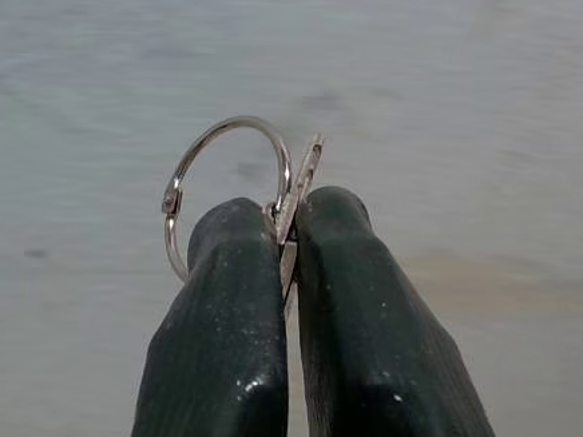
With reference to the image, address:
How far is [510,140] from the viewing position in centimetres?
24.1

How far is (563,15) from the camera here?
219 millimetres

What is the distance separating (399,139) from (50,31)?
0.14 m

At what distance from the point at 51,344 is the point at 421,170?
0.18m

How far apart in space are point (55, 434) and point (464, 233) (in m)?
0.22

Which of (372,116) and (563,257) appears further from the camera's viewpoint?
(563,257)

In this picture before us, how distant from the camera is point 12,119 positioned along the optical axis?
0.20 metres

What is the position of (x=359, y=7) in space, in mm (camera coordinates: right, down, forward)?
(25, -78, 203)

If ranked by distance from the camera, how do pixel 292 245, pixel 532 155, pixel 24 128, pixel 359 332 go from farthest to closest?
1. pixel 532 155
2. pixel 24 128
3. pixel 292 245
4. pixel 359 332

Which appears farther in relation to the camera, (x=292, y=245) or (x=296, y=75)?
(x=296, y=75)

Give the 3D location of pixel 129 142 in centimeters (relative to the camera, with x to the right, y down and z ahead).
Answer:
(-6.4, -3.0, 20.7)

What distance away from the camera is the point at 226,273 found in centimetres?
7.1

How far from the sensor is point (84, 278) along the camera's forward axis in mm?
230

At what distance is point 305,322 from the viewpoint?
77 millimetres

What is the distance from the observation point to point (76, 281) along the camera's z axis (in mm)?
230

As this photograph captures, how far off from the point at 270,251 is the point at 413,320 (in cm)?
2.2

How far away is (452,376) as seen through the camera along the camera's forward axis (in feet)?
0.21
